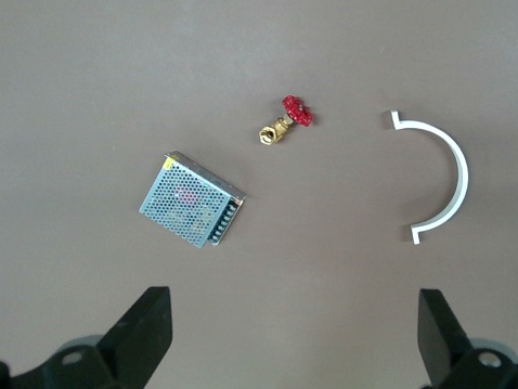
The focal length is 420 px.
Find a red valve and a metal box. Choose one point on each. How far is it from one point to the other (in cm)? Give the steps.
Red valve: at (287, 120), depth: about 59.8 cm
Metal box: at (190, 201), depth: about 62.5 cm
Difference in the image plane: about 18.8 cm
Depth difference = 62.5 - 59.8 = 2.7 cm
Distance = sqrt(difference in the image plane^2 + depth difference^2) = sqrt(18.8^2 + 2.7^2) = 19.0 cm
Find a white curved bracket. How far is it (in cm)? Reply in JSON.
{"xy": [463, 179], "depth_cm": 59.5}
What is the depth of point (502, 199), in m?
0.620
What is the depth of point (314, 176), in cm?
63.6
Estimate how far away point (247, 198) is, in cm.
65.0
